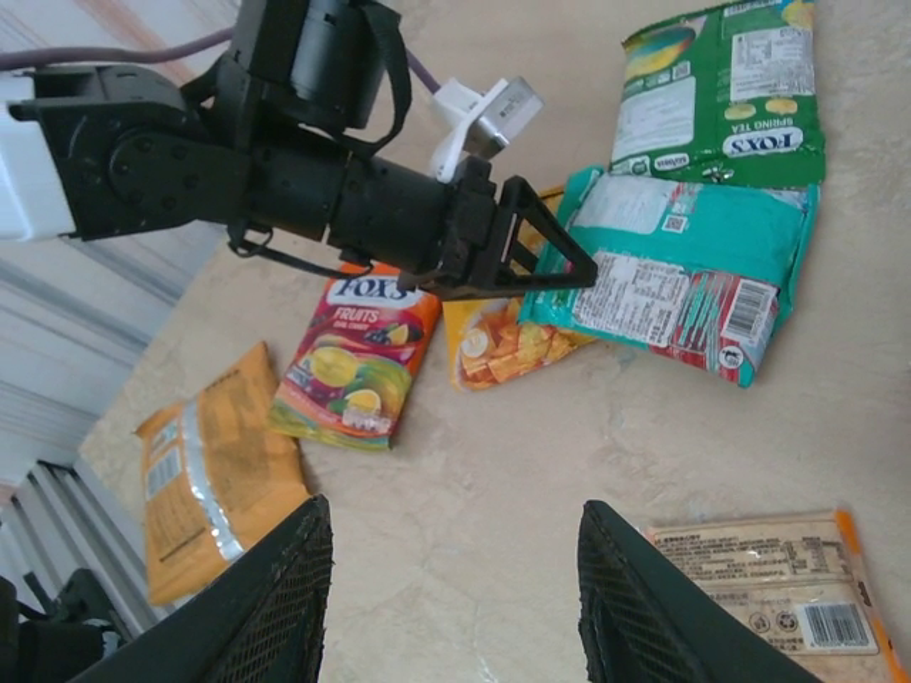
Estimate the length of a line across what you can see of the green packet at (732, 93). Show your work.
Actual span ≈ 12.6 cm
Endpoints: (624, 93), (814, 93)
Apparent span = 814 - 624 = 190 px
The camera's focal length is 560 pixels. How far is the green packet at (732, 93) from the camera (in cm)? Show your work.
Distance from the camera = focal length * actual span / apparent span = 560 * 12.6 / 190 = 37.1 cm
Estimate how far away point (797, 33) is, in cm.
37.0
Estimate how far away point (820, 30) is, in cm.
39.2
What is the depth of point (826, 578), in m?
0.24
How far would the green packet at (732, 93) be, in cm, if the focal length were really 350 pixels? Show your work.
Distance from the camera = focal length * actual span / apparent span = 350 * 12.6 / 190 = 23.2 cm
